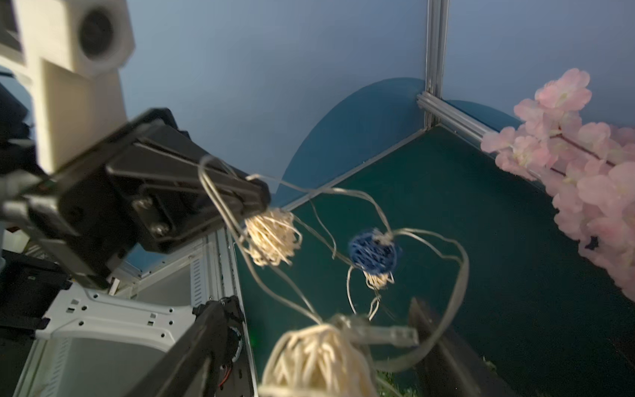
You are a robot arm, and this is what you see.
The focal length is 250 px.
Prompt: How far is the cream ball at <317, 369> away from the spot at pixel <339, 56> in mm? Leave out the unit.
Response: 645

